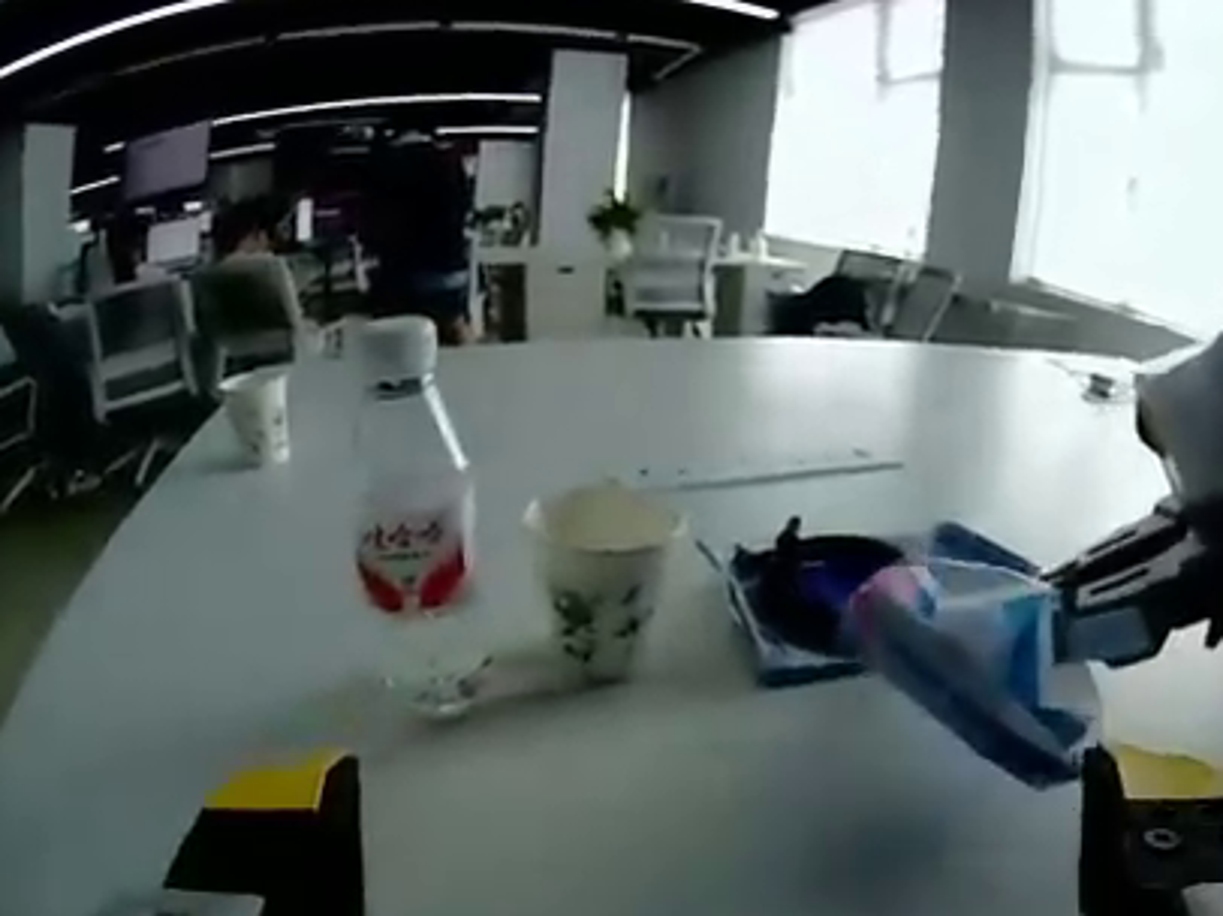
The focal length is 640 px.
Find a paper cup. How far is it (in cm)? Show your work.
Pixel: (588, 522)
Edges: (560, 646), (616, 487)
Span in the image = √((616 - 560)² + (646 - 487)²) = 169 px
True span ≈ 8.5 cm
Distance from the camera = focal length × true span / span in the image = 640 × 8.5 / 169 = 32.2 cm
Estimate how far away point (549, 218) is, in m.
5.155
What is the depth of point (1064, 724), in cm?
18.8
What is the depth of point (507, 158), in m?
5.103
